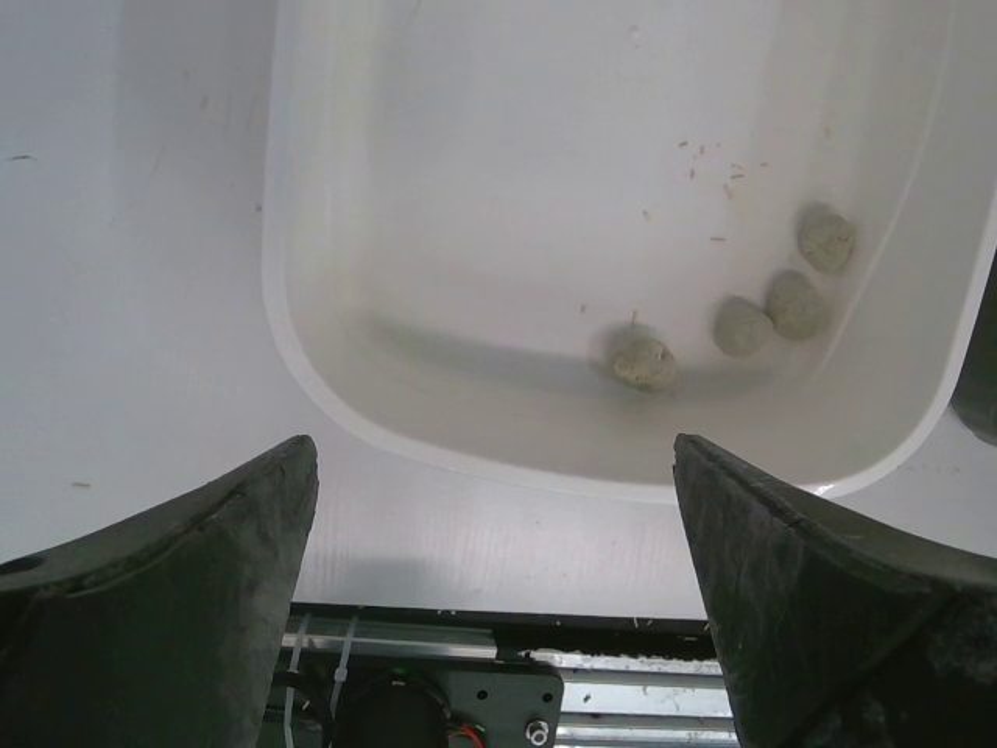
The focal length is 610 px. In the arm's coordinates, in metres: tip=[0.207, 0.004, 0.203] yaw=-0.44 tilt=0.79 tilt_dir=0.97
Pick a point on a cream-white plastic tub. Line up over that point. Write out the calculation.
Cream-white plastic tub: pixel (507, 179)
Where the gripper would land: (445, 376)
Error right in the picture ≈ 0.035 m
Error up in the picture ≈ 0.106 m
Picture right, in the arm's axes = (cos(yaw), sin(yaw)) = (cos(-0.44), sin(-0.44)) = (0.905, -0.426)
Picture up, in the arm's axes = (-sin(yaw), cos(yaw)) = (0.426, 0.905)
Move = error right · picture right + error up · picture up = 0.035 · (0.905, -0.426) + 0.106 · (0.426, 0.905) = (0.077, 0.081) m
Target = tip + move = (0.207, 0.004) + (0.077, 0.081) = (0.284, 0.085) m
Length of the move = √(0.077² + 0.081²) = 0.112 m
Lined up already (within 0.02 m)? 0.112 ≥ 0.02, so no
